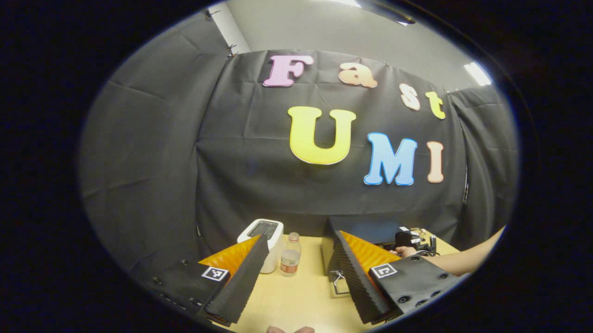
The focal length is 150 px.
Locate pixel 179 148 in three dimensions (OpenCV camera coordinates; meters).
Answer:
(-0.579, -0.119, 0.560)

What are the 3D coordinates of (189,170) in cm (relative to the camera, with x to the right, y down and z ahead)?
(-56.5, 1.0, 63.5)

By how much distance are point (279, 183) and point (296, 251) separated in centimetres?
41.2

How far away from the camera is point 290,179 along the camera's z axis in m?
0.738

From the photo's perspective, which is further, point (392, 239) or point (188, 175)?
point (188, 175)

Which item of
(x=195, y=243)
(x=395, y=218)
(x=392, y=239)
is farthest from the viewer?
(x=395, y=218)

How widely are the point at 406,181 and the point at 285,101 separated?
88.3cm

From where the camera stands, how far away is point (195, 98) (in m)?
0.603

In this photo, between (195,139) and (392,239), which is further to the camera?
(195,139)

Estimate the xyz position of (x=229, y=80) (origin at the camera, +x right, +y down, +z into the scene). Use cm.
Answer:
(-43.2, -65.2, 72.4)

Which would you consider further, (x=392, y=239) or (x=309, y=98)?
(x=309, y=98)

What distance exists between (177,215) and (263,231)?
1.542ft

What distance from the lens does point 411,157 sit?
70.6 centimetres

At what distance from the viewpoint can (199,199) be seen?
2.401ft

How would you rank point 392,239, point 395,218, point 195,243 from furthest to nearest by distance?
point 395,218, point 195,243, point 392,239

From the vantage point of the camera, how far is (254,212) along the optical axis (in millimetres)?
757

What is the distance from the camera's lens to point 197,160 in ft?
2.331

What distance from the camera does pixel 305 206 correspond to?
0.741 m

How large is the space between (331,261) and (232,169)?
66.6 cm

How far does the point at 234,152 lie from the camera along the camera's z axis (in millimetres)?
733

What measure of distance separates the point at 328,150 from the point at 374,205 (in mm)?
444

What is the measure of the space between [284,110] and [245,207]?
638 millimetres

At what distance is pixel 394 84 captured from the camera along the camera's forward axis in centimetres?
67.7
